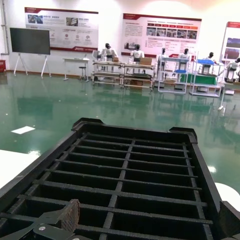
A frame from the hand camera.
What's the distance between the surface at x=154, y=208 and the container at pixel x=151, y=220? 0.04m.
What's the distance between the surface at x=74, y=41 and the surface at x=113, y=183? 7.29m.
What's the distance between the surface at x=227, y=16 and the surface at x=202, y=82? 2.22m.
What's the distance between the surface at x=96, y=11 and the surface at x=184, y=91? 3.96m.
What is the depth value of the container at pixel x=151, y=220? 0.28m.
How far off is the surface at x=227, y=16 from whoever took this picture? 5.89m.
